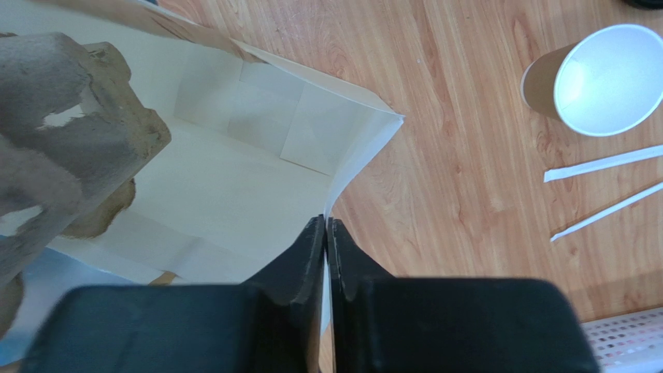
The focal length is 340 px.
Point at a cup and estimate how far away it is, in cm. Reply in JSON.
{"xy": [590, 83], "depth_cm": 34.2}
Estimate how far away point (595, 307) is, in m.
0.431
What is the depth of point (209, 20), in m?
0.370
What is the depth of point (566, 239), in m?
0.408
